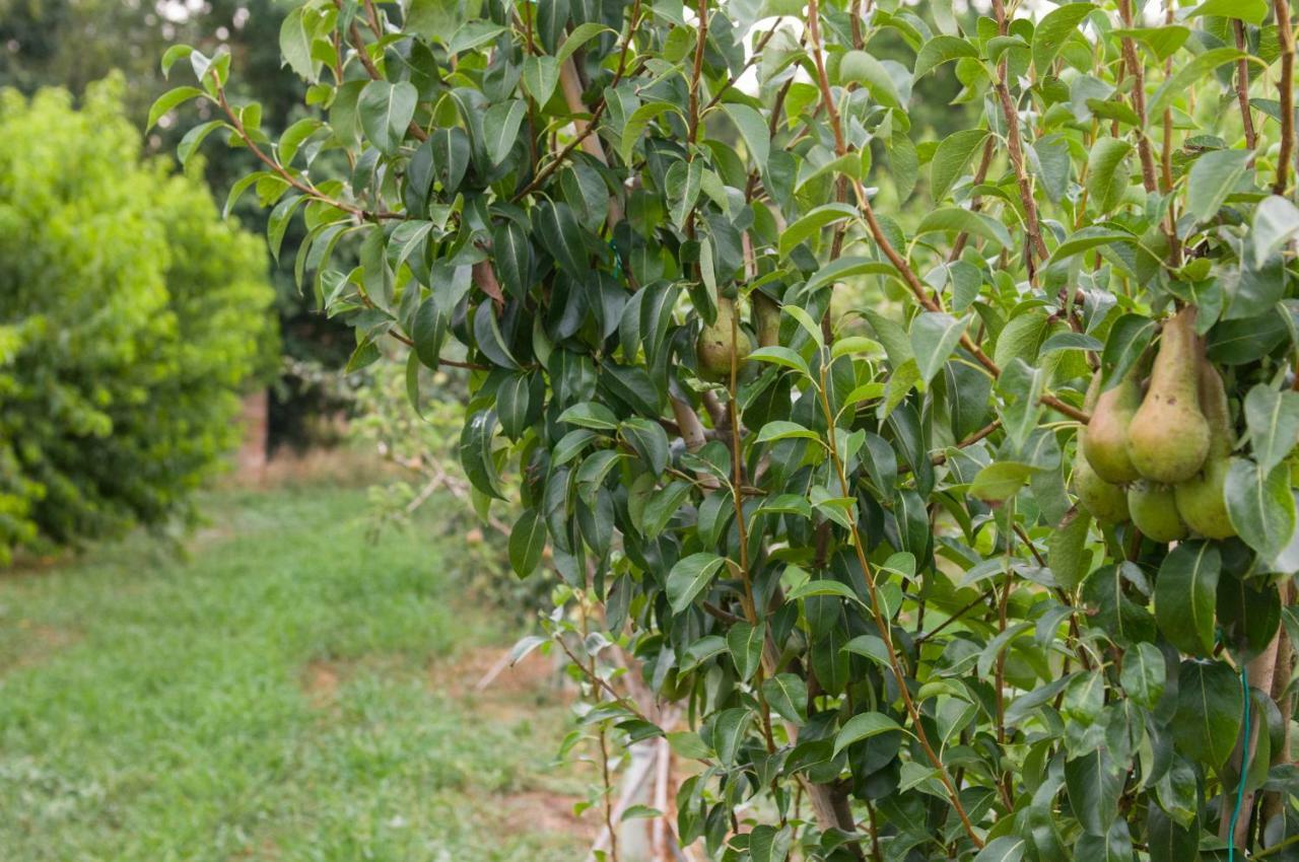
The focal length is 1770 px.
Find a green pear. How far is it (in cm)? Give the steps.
Pixel: (1172, 409)
Endpoints: (1161, 482), (1187, 305)
Span in pixels = sqrt((1187 - 1161)**2 + (482 - 305)**2) = 179 px
True span ~ 11.3 cm
Distance = focal length * true span / span in pixels = 1770 * 11.3 / 179 = 111.7 cm
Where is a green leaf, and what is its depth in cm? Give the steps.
Pixel: (1188, 596)
Endpoints: (1185, 652), (1191, 542)
Span in pixels = sqrt((1191 - 1185)**2 + (652 - 542)**2) = 110 px
True span ~ 7.3 cm
Distance = focal length * true span / span in pixels = 1770 * 7.3 / 110 = 117.5 cm
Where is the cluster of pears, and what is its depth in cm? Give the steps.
Pixel: (1159, 443)
Endpoints: (1146, 533), (1187, 305)
Span in pixels = sqrt((1187 - 1146)**2 + (533 - 305)**2) = 232 px
True span ~ 15.0 cm
Distance = focal length * true span / span in pixels = 1770 * 15.0 / 232 = 114.4 cm
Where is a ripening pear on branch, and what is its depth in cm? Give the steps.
Pixel: (1216, 463)
Endpoints: (1206, 535), (1216, 370)
Span in pixels = sqrt((1216 - 1206)**2 + (535 - 370)**2) = 165 px
True span ~ 10.6 cm
Distance = focal length * true span / span in pixels = 1770 * 10.6 / 165 = 113.7 cm
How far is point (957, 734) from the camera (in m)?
1.450
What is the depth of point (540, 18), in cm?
147.0
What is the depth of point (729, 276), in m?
1.477
